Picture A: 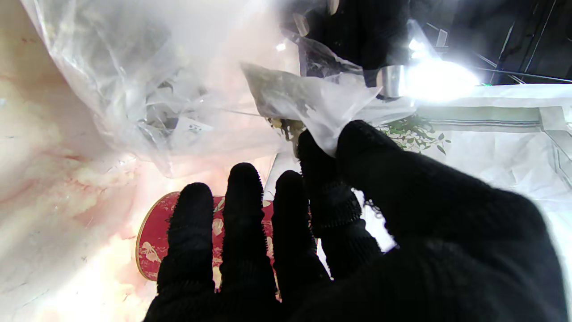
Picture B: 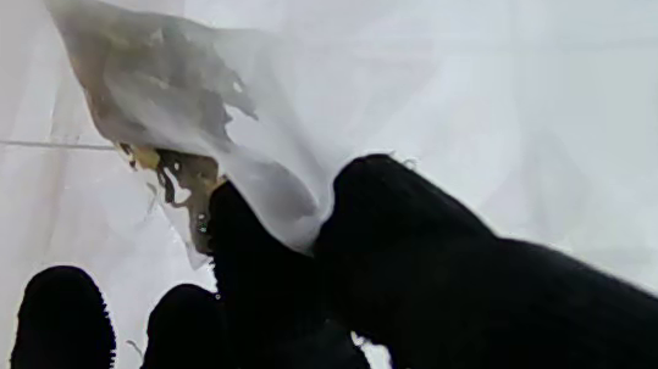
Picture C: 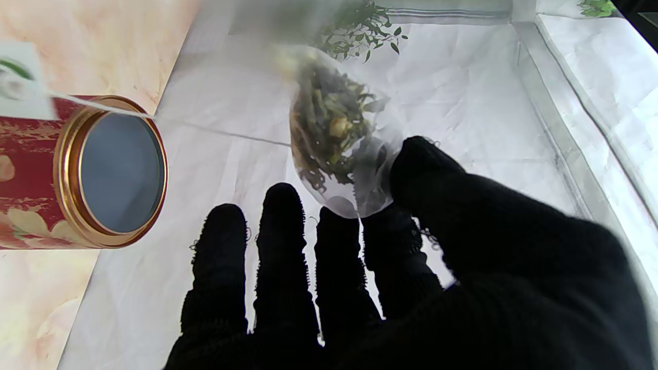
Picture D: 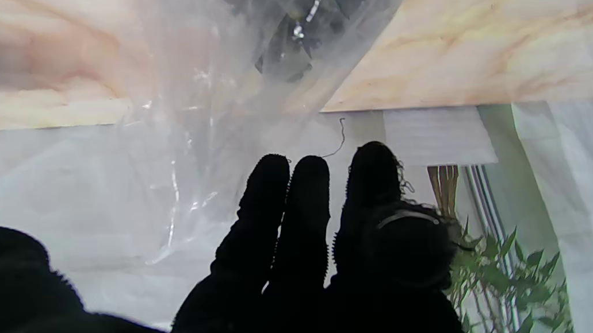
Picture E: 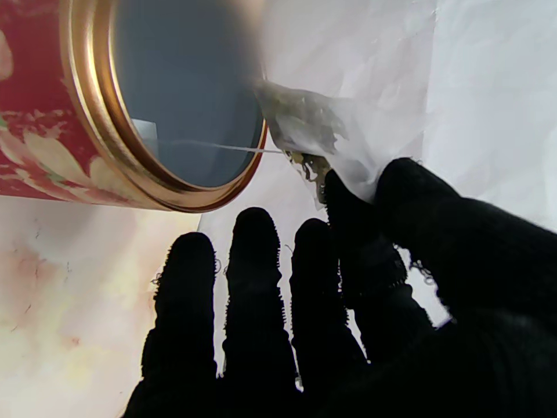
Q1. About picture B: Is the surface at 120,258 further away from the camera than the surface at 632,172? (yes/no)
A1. No.

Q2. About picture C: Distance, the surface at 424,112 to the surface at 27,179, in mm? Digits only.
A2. 526

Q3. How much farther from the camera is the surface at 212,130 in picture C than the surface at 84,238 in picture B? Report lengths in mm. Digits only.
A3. 177

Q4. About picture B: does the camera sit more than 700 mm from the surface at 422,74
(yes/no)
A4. No.

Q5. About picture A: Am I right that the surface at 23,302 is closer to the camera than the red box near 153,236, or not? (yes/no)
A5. Yes.

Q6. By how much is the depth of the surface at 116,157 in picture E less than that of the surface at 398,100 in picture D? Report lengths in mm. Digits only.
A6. 334

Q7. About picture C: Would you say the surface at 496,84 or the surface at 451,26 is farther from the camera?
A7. surface at 451,26

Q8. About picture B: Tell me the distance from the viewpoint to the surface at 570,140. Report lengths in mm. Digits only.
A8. 385

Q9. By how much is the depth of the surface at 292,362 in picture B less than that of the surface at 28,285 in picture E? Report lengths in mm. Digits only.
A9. 138

